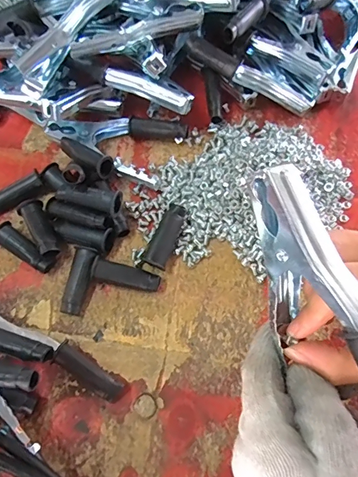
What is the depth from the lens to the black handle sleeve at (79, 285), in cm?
36.1
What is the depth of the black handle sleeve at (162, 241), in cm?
36.9
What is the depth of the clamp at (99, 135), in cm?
41.6
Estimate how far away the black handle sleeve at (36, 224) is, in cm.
38.1
